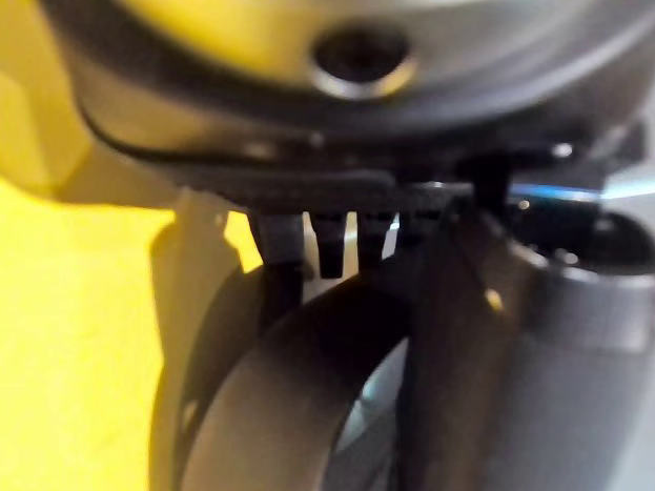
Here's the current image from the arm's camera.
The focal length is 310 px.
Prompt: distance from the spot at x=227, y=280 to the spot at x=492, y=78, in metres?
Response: distance from the spot at x=227, y=280 to the spot at x=492, y=78 is roughly 0.081 metres

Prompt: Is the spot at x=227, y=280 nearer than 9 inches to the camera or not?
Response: Yes

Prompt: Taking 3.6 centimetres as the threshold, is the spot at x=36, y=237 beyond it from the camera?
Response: Yes

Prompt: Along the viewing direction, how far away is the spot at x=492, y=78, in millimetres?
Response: The z-distance from the camera to the spot at x=492, y=78 is 43 millimetres.

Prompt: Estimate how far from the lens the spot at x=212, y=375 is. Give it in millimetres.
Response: Measured from the camera, the spot at x=212, y=375 is 92 millimetres away.

